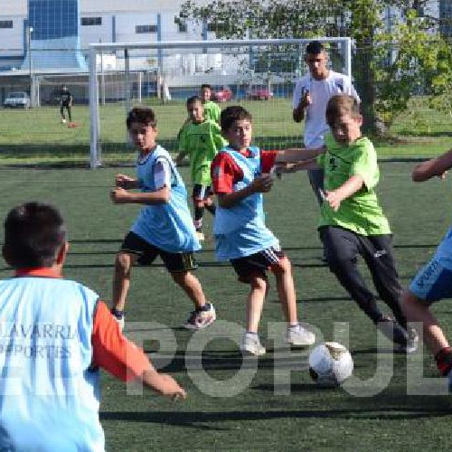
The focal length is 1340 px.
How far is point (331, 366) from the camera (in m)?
7.305
